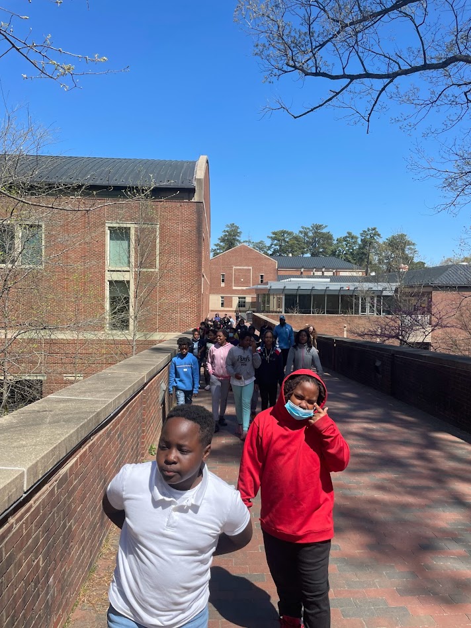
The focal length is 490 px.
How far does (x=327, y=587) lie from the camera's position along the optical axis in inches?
110

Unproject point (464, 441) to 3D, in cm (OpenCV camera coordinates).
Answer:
(352, 197, 759)

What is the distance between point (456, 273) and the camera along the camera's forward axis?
46.1m

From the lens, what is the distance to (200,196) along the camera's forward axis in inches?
905

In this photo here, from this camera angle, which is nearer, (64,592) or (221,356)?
(64,592)

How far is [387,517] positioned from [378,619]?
5.74 feet

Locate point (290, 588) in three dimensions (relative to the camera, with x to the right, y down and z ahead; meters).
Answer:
(0.31, 1.56, 2.80)

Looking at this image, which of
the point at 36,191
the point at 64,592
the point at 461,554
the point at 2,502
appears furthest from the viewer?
the point at 36,191

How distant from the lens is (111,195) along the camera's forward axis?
21969mm

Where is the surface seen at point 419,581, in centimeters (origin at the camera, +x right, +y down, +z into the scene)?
(138, 201, 370)

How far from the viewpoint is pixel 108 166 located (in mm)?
24156

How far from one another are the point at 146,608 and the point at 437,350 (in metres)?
27.4

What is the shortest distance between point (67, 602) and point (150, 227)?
19.9 metres

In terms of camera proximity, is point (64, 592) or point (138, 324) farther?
point (138, 324)

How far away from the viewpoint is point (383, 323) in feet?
97.5

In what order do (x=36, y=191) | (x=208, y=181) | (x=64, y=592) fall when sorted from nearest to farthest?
(x=64, y=592)
(x=36, y=191)
(x=208, y=181)

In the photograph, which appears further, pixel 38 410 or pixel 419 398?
pixel 419 398

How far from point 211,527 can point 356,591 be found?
7.38ft

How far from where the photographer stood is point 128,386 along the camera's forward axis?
181 inches

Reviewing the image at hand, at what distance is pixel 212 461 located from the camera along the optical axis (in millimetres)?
6566

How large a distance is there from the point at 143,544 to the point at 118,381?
125 inches

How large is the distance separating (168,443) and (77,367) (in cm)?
1928

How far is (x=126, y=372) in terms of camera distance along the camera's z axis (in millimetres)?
5719
